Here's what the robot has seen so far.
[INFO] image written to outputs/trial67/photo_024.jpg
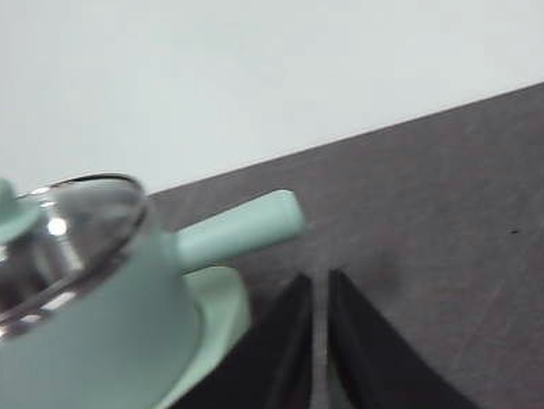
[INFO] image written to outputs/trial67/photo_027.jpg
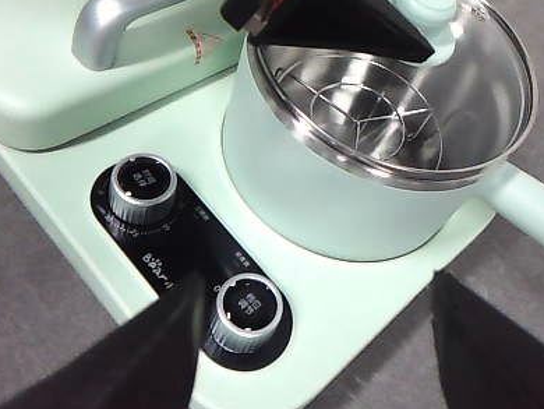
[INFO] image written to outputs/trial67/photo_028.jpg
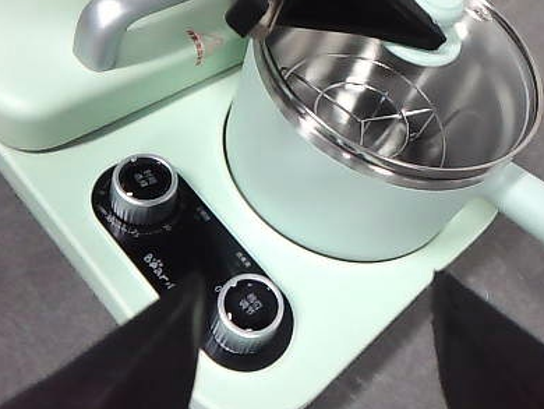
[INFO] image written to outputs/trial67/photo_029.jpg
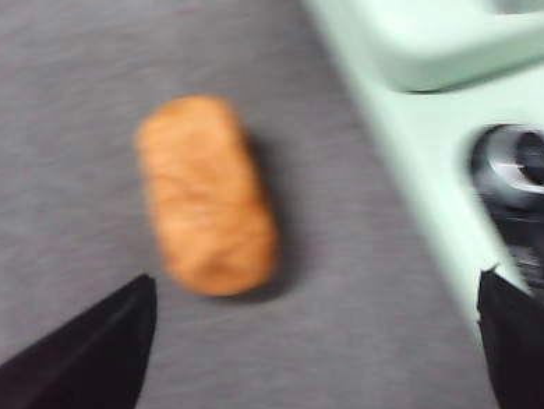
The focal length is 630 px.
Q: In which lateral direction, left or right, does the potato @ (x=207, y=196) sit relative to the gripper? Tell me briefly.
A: Confirmed: left.
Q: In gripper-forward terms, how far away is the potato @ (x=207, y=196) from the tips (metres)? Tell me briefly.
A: The potato @ (x=207, y=196): 0.140 m.
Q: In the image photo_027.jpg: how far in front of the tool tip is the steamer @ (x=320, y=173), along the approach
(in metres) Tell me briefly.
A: 0.170 m ahead.
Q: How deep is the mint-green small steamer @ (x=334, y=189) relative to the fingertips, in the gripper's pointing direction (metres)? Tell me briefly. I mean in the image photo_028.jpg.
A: Estimated 0.170 m.
